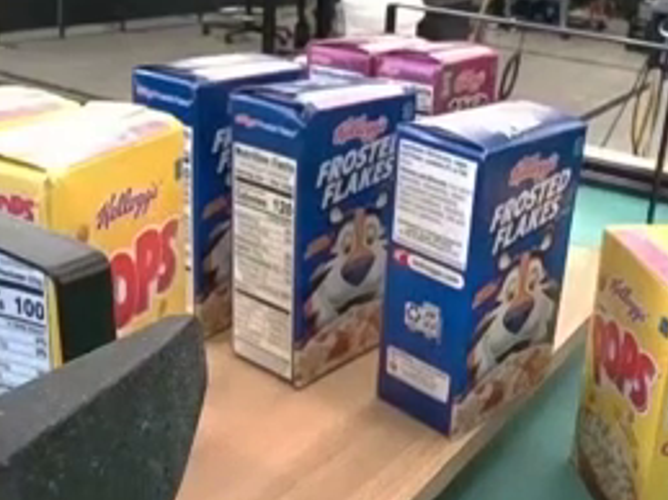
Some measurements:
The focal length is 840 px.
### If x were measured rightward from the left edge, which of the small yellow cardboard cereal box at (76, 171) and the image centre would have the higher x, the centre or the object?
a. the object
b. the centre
b.

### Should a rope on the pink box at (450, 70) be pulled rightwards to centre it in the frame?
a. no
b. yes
a.

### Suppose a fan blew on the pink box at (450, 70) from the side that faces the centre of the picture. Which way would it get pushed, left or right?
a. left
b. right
b.

